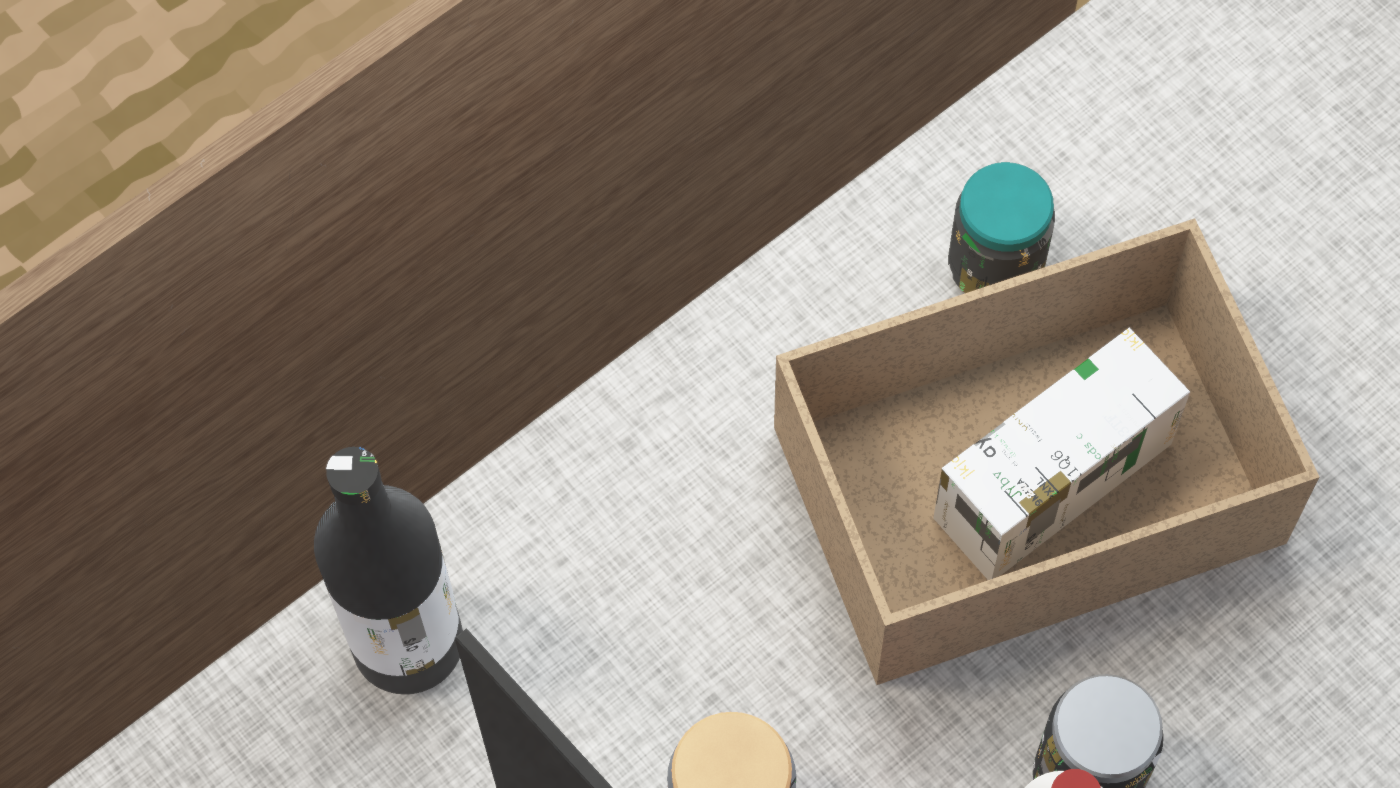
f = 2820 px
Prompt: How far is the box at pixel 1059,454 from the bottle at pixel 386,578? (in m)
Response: 0.46 m

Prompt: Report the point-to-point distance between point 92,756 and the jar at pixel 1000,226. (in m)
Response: 0.71 m

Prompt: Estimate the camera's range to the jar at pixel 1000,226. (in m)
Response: 1.92 m

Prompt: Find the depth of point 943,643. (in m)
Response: 1.86 m

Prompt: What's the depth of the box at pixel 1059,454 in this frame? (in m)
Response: 1.86 m

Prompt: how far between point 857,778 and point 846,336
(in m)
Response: 0.29 m

